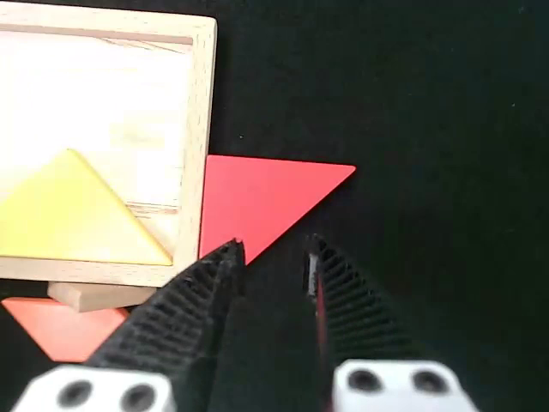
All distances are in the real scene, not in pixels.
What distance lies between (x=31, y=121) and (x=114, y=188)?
0.162ft

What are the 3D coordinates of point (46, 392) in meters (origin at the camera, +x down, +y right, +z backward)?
(0.035, -0.041, -0.072)

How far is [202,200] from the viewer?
17.8cm

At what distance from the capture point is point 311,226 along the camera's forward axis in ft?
0.611

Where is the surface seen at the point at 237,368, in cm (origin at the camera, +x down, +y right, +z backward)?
(7.8, -1.5, -18.1)

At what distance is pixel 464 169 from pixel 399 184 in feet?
0.113

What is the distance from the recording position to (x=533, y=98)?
19.7cm

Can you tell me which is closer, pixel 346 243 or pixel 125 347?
pixel 125 347

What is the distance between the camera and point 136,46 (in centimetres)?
18.4

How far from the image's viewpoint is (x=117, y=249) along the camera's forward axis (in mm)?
177

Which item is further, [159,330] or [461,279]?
[461,279]

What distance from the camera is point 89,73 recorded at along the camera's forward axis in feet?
0.601

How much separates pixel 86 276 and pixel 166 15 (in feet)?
0.408

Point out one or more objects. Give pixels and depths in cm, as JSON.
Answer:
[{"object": "wood block", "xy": [93, 296], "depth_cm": 15.8}]

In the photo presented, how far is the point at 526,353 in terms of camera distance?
0.624 ft

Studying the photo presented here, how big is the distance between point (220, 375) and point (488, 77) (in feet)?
0.639

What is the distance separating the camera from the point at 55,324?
16.8cm
